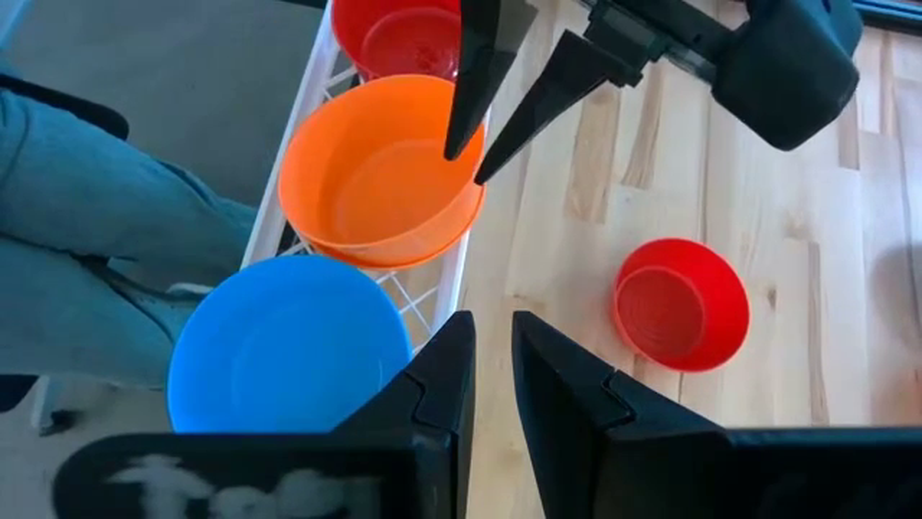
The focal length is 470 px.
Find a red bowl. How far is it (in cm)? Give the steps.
Position in the image: (680, 303)
Edge pixels: (654, 360), (709, 249)
Size in pixels = sqrt((709 - 654)^2 + (360 - 249)^2) = 124 px
Physical size ≈ 11.3 cm
Depth = focal length * physical size / size in pixels = 470 * 11.3 / 124 = 42.8 cm
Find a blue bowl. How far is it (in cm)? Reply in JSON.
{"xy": [293, 346], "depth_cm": 27.1}
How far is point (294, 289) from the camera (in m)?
0.262
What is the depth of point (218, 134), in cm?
140.8
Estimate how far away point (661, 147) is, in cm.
50.4
